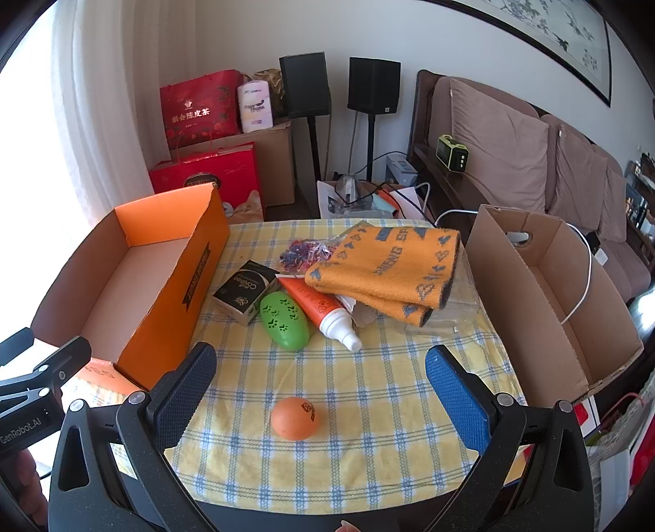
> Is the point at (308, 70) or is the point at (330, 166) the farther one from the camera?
the point at (330, 166)
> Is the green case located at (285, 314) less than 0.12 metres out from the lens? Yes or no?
no
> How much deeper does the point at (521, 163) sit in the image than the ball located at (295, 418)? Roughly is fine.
approximately 0.52 metres
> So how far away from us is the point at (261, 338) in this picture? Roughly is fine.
approximately 0.26 metres
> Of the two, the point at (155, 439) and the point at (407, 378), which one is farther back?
the point at (407, 378)
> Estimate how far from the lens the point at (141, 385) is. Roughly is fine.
approximately 0.16 metres
